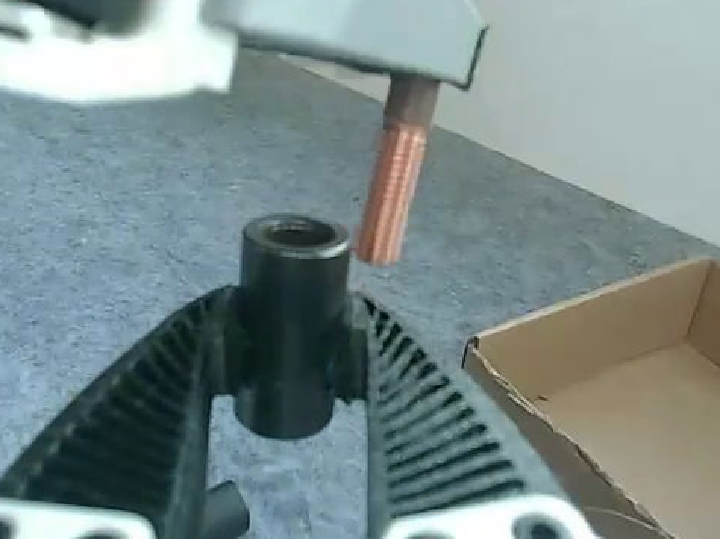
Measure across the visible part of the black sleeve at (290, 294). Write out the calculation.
Physical size: about 3.7 cm
Opposite edges: (276, 437), (299, 216)
Apparent size = sqrt((299 - 276)^2 + (437 - 216)^2) = 222 px
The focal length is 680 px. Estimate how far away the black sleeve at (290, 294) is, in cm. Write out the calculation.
Distance = focal length * physical size / apparent size = 680 * 3.7 / 222 = 11.3 cm
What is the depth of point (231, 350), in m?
0.111
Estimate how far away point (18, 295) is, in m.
0.342
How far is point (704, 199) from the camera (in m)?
0.449
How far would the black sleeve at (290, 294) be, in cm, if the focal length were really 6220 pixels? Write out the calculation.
Distance = focal length * physical size / apparent size = 6220 * 3.7 / 222 = 103.7 cm
